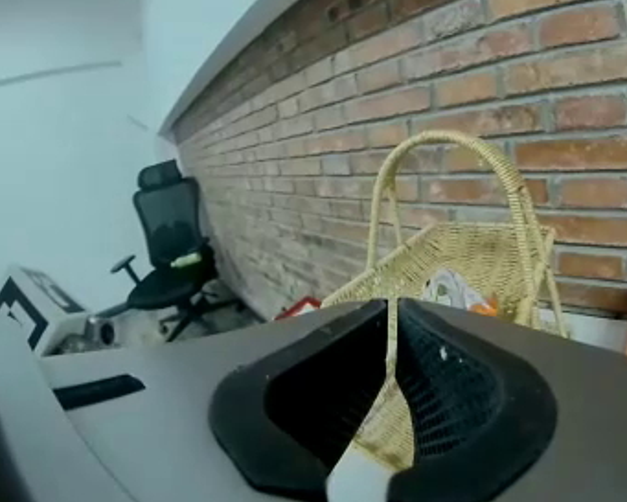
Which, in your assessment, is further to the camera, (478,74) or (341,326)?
(478,74)

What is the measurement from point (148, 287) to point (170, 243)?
1.116 feet

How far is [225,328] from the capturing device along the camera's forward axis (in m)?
2.037

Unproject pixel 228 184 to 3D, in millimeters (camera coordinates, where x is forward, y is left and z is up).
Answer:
(1424, 439, 318)

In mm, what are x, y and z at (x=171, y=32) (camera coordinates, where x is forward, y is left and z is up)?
(1072, 763, 975)

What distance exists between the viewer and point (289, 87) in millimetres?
698

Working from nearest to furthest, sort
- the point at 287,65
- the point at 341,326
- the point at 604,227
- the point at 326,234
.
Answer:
the point at 341,326 < the point at 604,227 < the point at 287,65 < the point at 326,234

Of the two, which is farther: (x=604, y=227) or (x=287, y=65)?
(x=287, y=65)

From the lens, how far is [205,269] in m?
1.943

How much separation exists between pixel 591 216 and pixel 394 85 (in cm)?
40.3

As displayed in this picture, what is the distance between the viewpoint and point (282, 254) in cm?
118.1

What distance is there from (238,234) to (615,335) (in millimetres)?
1579

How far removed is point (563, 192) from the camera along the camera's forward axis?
28.6 cm

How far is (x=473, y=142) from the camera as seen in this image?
0.540 ft

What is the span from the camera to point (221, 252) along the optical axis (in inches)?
84.82

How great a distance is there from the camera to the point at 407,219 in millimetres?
556

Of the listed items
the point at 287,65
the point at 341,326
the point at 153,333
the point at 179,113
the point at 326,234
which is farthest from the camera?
the point at 153,333

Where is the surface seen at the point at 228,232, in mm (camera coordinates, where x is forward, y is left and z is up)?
(1746, 513, 98)

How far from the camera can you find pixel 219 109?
1.207m

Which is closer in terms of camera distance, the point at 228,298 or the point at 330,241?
the point at 330,241

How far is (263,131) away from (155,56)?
56.70 inches

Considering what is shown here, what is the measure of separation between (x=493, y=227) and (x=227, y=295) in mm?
2232

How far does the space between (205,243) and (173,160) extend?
0.649 metres
